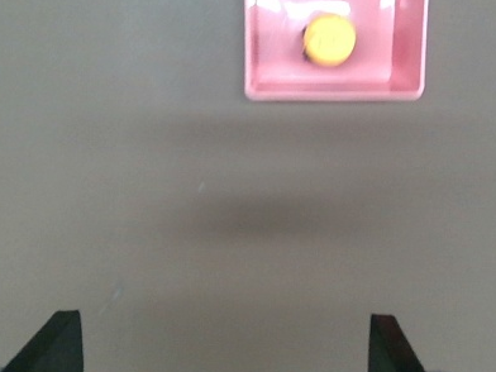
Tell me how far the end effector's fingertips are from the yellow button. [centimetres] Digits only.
25.9
